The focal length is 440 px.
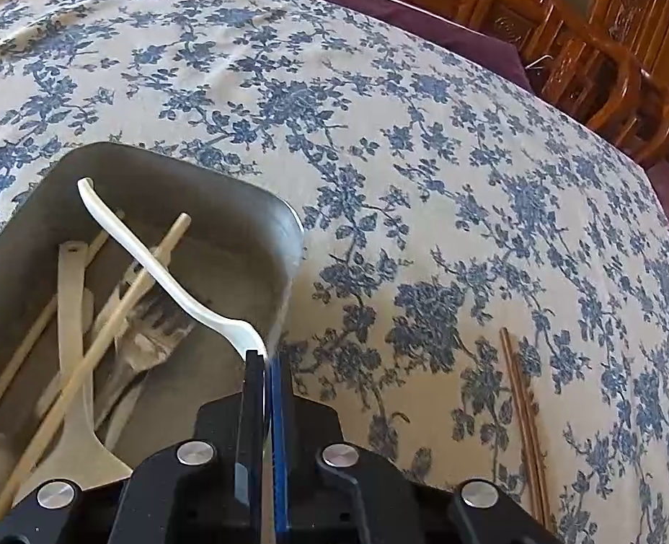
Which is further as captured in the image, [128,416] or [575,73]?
[575,73]

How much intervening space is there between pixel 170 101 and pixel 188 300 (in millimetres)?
212

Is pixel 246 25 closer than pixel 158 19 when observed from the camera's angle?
No

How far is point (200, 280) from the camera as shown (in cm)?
22.2

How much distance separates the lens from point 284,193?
0.281 metres

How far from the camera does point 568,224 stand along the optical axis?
38.9 centimetres

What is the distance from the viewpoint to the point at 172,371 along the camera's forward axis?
0.191m

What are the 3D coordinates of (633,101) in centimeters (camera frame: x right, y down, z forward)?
(52.4, -27.7, 59.2)

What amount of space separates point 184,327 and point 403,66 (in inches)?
16.01

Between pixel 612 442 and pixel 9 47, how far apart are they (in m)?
0.584

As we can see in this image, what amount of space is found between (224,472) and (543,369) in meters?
0.254

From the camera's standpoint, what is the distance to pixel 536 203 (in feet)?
1.270

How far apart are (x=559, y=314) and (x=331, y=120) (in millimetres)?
238

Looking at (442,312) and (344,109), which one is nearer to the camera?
(442,312)

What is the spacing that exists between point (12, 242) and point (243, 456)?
0.143 meters

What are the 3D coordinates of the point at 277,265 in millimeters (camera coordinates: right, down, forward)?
(-28, -3, 219)

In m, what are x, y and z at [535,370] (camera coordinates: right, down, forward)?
(0.135, 0.065, 0.269)

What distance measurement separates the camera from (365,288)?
259 mm

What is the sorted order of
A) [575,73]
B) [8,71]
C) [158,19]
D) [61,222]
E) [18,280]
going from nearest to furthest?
[18,280] → [61,222] → [8,71] → [158,19] → [575,73]

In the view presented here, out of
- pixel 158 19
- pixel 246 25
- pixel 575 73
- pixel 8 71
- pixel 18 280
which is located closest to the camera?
pixel 18 280

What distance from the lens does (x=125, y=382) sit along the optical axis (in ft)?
0.575

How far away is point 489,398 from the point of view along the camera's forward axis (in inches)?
9.58

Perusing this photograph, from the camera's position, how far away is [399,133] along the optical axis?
373mm
